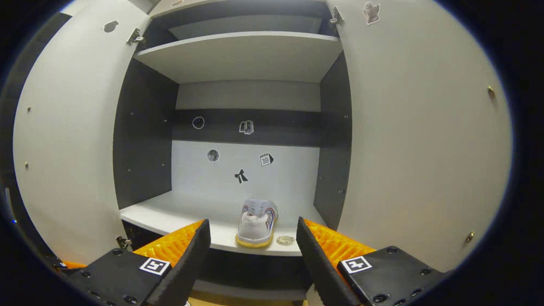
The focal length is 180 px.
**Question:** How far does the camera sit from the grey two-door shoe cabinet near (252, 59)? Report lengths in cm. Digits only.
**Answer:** 34.7

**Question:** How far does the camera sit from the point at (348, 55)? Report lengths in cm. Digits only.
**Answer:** 23.0

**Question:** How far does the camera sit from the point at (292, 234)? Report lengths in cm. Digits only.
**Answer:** 31.9

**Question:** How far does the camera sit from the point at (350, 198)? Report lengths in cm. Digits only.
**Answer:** 23.9

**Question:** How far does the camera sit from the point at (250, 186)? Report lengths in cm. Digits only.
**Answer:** 51.4

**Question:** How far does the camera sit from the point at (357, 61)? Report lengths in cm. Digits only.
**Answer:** 20.5

